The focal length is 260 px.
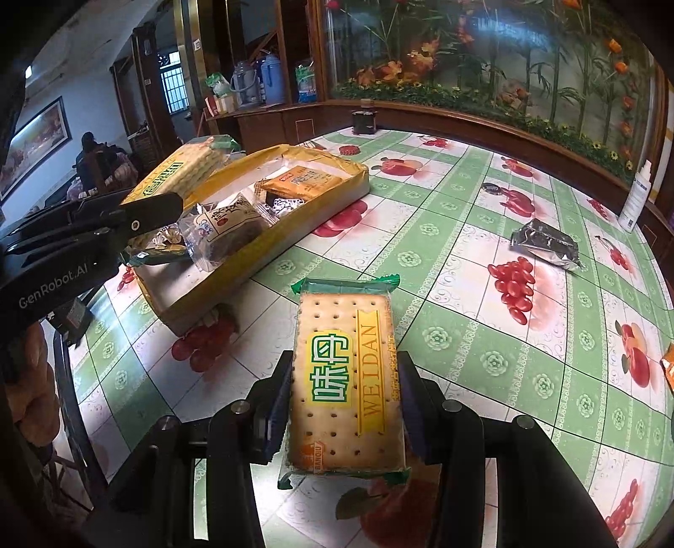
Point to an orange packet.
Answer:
(305, 181)

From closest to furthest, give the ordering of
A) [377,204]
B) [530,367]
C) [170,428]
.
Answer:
[170,428] → [530,367] → [377,204]

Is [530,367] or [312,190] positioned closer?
[530,367]

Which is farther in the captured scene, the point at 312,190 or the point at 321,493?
the point at 312,190

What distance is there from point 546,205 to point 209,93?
7.126 feet

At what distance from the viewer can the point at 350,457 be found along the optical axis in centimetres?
8.3

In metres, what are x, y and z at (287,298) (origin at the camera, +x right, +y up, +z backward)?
(-0.048, -0.007, -0.217)

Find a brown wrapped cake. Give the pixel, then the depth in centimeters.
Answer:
(229, 230), 20.3 centimeters

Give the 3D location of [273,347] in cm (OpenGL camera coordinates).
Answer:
(-5.3, -4.3, -18.6)

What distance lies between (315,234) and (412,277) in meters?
0.115

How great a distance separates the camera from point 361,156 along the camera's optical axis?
433 mm

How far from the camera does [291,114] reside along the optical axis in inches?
47.66

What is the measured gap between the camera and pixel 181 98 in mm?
3112

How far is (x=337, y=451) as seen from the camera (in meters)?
0.085

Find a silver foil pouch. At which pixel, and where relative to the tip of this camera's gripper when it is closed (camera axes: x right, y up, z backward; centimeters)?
(545, 243), offset (21.9, 8.7, -8.8)

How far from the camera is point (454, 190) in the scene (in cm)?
33.3

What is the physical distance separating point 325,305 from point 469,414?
8.4 centimetres

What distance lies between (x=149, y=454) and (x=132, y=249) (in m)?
0.114

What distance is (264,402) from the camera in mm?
80

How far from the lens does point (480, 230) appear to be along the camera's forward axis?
266mm

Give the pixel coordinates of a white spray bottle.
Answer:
[636,197]
